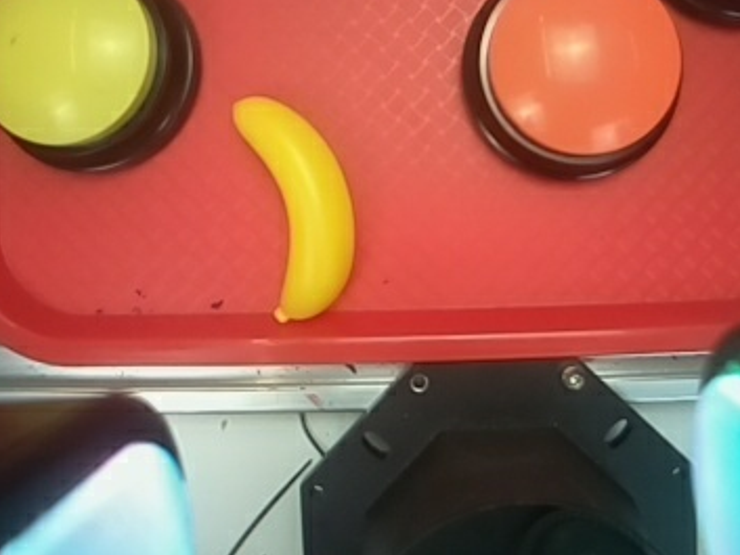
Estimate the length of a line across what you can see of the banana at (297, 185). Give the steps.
Actual span ≈ 8.2 cm
Edges: (280, 103), (324, 308)
Span in the image = sqrt((324 - 280)^2 + (308 - 103)^2) = 210 px
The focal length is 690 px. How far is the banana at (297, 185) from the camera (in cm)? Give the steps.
Depth = focal length * actual span / span in the image = 690 * 8.2 / 210 = 26.9 cm
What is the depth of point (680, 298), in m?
0.283
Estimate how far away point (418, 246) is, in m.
0.281
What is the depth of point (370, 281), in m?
0.279
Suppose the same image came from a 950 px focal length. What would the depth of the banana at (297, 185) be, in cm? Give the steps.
Depth = focal length * actual span / span in the image = 950 * 8.2 / 210 = 37.1 cm
